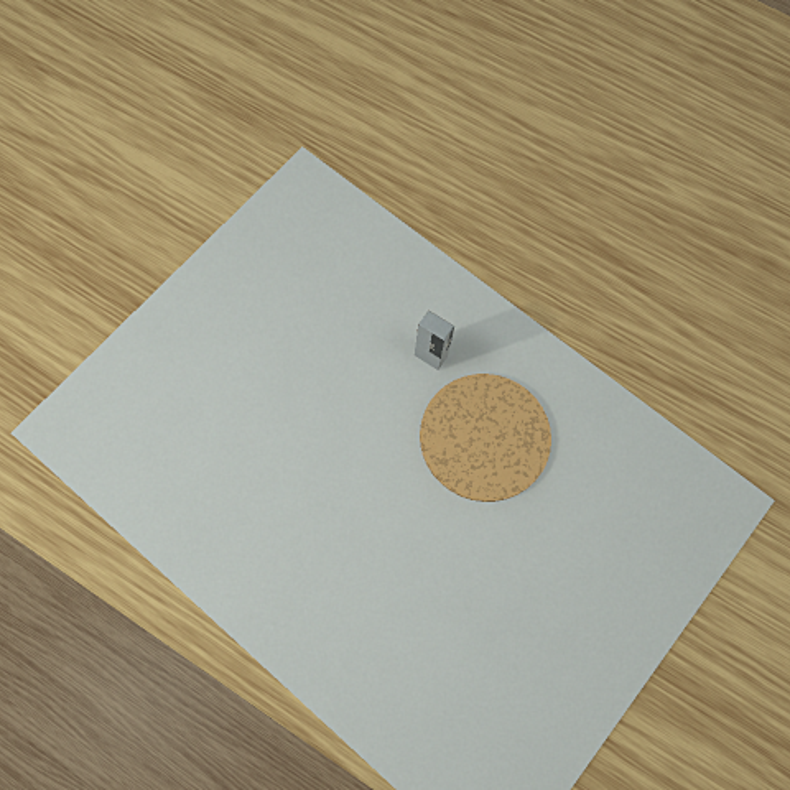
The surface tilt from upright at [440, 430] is 90 degrees.
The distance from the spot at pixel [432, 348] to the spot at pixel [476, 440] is 7 cm.
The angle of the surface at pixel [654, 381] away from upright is 90 degrees.
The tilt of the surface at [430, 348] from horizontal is 90 degrees.
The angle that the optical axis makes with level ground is 72 degrees.
